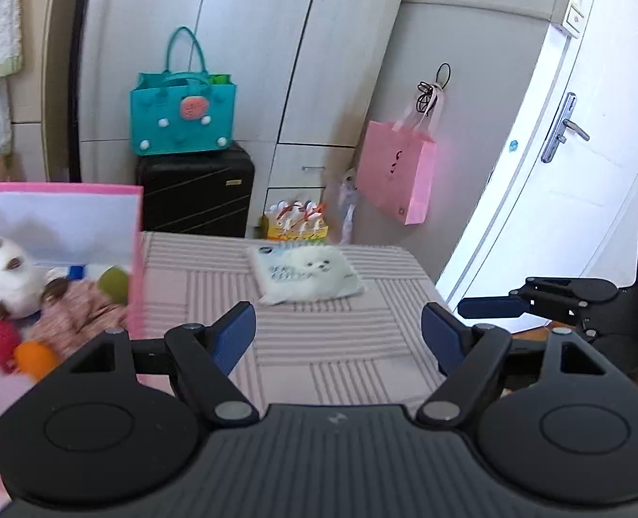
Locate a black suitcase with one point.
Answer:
(196, 192)

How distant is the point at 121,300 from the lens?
1.049 feet

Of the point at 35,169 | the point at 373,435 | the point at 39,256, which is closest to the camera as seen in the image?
the point at 373,435

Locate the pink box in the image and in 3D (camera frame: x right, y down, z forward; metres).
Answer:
(49,192), at (-0.285, -0.061, 0.287)

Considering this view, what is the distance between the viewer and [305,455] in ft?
0.162

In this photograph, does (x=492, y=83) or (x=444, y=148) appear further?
(x=444, y=148)

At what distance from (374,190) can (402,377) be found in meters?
0.858

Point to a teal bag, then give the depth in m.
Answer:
[184,116], 0.826 m

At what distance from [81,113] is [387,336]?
3.424 feet

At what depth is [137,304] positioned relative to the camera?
271mm

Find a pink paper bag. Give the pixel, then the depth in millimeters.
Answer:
(397, 176), 1040 millimeters

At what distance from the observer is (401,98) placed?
1107mm

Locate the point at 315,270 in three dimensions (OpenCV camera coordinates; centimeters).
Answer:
(-0.5, 1.4, 44.2)

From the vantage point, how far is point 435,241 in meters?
1.014

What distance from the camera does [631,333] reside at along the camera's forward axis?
0.163 meters

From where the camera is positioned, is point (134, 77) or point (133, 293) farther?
point (134, 77)

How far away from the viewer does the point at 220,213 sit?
1034mm

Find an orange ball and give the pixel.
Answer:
[34, 358]

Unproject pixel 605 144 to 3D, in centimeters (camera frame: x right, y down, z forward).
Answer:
(95.7, -36.1, 84.9)

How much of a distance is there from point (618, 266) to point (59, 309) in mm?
1832

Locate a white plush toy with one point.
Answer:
(4, 277)

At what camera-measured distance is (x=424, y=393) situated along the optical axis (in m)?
0.352

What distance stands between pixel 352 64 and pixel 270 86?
1.005 feet
